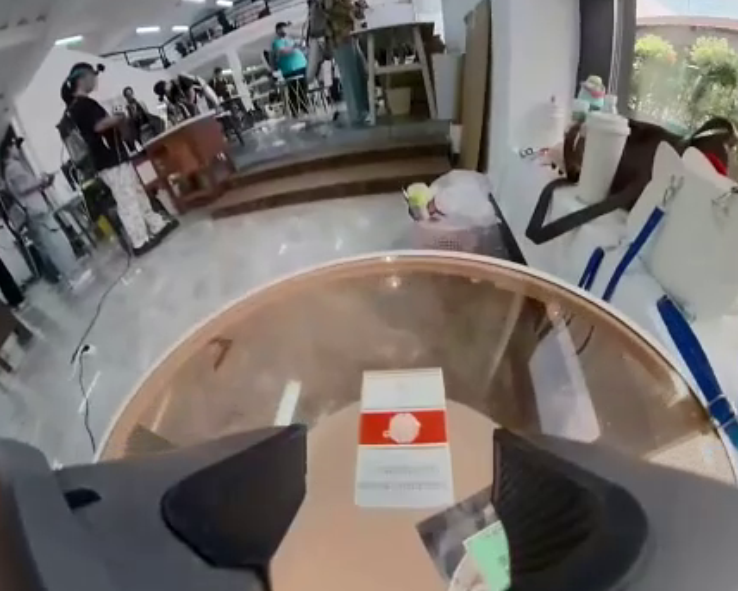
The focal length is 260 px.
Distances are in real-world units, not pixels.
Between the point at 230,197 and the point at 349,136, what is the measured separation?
1083 millimetres

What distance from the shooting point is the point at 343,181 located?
1603 mm

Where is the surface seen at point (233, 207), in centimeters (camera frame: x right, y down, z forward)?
(-102.2, -66.1, 181.7)

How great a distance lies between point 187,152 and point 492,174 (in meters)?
2.212

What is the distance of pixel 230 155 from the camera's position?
2.179 m

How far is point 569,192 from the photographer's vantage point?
1.620ft

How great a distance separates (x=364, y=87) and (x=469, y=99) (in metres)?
1.078

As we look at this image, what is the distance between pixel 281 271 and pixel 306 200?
0.769 m

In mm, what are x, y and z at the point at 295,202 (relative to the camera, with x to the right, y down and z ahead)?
(-509, -642, 1730)

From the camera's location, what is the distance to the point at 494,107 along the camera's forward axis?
92.3 cm

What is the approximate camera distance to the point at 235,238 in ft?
5.051

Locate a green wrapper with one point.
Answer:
(483,562)

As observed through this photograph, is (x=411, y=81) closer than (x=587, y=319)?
No

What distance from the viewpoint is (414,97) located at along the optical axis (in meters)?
2.282

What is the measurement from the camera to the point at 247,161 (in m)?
2.287

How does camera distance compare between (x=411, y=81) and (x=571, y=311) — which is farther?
(x=411, y=81)

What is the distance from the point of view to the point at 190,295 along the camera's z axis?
3.898 ft

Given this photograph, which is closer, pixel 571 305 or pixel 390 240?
pixel 571 305
